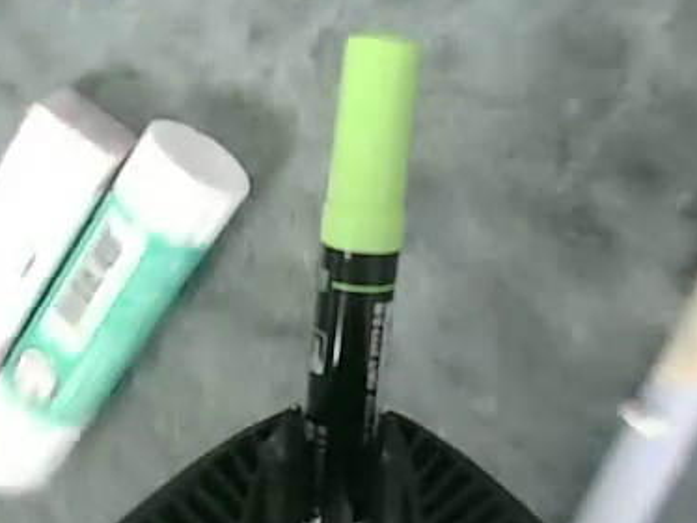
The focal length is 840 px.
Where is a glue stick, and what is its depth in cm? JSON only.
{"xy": [177, 190], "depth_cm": 14.7}
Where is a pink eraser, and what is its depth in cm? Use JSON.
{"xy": [66, 153], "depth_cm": 14.7}
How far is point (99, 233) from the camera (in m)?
0.153
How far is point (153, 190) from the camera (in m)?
0.147
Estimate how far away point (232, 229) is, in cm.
16.7
